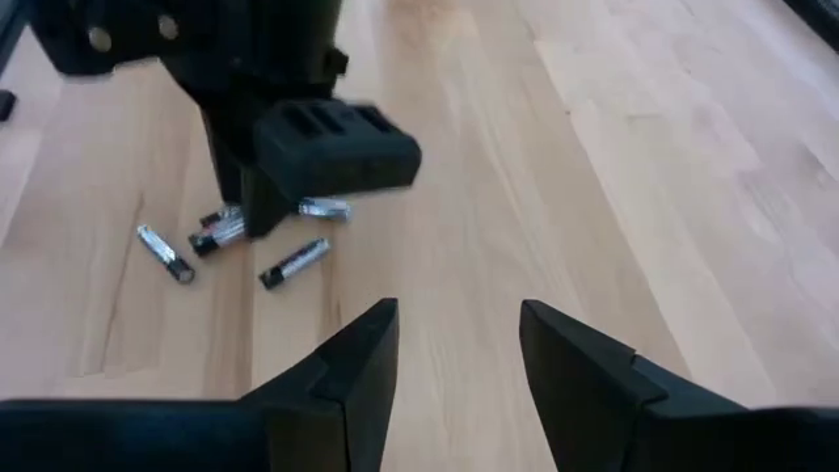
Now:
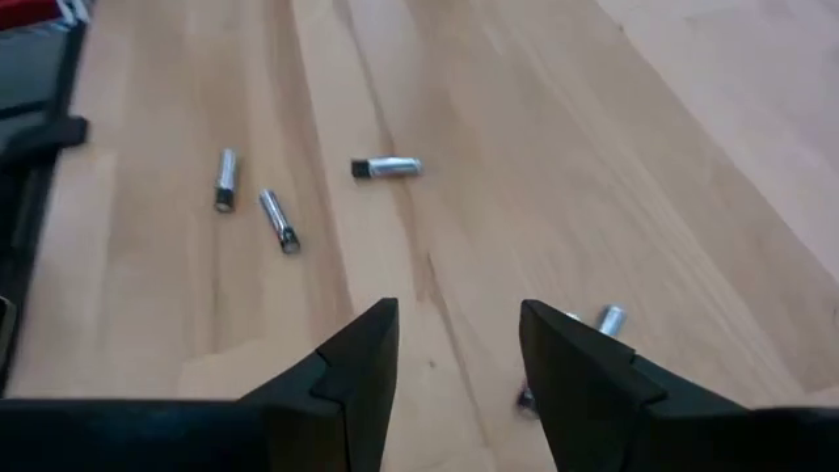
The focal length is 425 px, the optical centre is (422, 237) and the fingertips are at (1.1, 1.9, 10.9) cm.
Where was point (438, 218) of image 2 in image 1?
[356, 271]
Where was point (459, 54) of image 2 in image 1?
[415, 108]
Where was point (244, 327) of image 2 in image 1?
[136, 352]
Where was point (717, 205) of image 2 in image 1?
[615, 299]
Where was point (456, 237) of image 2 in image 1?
[368, 292]
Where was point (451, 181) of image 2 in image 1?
[377, 237]
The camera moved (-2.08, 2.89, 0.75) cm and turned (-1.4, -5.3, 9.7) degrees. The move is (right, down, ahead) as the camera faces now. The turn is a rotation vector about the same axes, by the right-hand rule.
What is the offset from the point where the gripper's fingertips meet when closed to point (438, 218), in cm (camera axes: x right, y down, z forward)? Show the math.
In image 1: (356, 271)
Lens distortion: small
Corrected for the turn = (356, 271) rotated by (1.4, 5.3, -9.7) degrees = (401, 268)
Shift in y = 268 − 218 = 50 px
Pixels from centre = 268 − 237 = 31 px
Depth = (focal length × move down − pixels from centre × move ahead) ÷ shift = (425 × 2.89 − 31 × 0.75) ÷ 50 = (1228.25 − 23.25) ÷ 50 = 1205 ÷ 50 = 24.1 cm
Right of the camera = (x − centre x) × depth ÷ focal length = (438 − 422) × 24.1 ÷ 425 = 0.9 cm
Down from the camera = (y − centre y) × depth ÷ focal length = (218 − 237) × 24.1 ÷ 425 = -1.1 cm
From the fingertips = (right, down, depth) − fingertips = (0.9, -1.1, 24.1) − (1.1, 1.9, 10.9) = (-0.2, -3.0, 13.2) cm
Between the fingers? no
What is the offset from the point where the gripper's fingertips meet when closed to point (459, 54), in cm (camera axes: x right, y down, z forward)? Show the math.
In image 1: (415, 108)
Lens distortion: small
Corrected for the turn = (415, 108) rotated by (1.4, 5.3, -9.7) degrees = (432, 96)
Shift in y = 96 − 54 = 42 px
Pixels from centre = 96 − 237 = -141 px
Depth = (focal length × move down − pixels from centre × move ahead) ÷ shift = (425 × 2.89 − (-141) × 0.75) ÷ 42 = (1228.25 − (-105.75)) ÷ 42 = 1334 ÷ 42 = 31.8 cm
Right of the camera = (x − centre x) × depth ÷ focal length = (459 − 422) × 31.8 ÷ 425 = 2.8 cm
Down from the camera = (y − centre y) × depth ÷ focal length = (54 − 237) × 31.8 ÷ 425 = -13.7 cm
From the fingertips = (right, down, depth) − fingertips = (2.8, -13.7, 31.8) − (1.1, 1.9, 10.9) = (1.7, -15.6, 20.9) cm
Between the fingers? no
